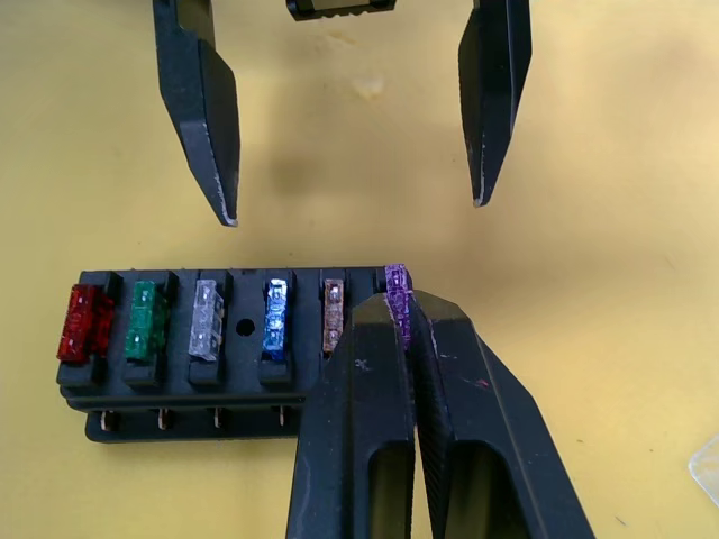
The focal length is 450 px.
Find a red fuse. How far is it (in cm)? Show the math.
Position in the image: (88, 319)
Edges: (80, 363), (95, 287)
Apparent span = √((95 − 80)² + (363 − 287)²) = 77 px
True span ≈ 1.9 cm
Depth = focal length × true span ÷ apparent span = 450 × 1.9 ÷ 77 = 11.1 cm
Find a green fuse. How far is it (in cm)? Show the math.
Position in the image: (143, 341)
Edges: (142, 361), (154, 283)
Apparent span = √((154 − 142)² + (361 − 283)²) = 79 px
True span ≈ 1.9 cm
Depth = focal length × true span ÷ apparent span = 450 × 1.9 ÷ 79 = 10.8 cm
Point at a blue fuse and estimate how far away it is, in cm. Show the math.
Position in the image: (275, 314)
Edges: (273, 359), (278, 279)
Apparent span = √((278 − 273)² + (359 − 279)²) = 80 px
True span ≈ 2.0 cm
Depth = focal length × true span ÷ apparent span = 450 × 2.0 ÷ 80 = 11.2 cm
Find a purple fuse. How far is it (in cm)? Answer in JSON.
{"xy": [396, 272], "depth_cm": 11.5}
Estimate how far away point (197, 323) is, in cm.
10.7
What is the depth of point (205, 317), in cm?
10.8
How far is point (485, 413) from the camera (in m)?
0.062
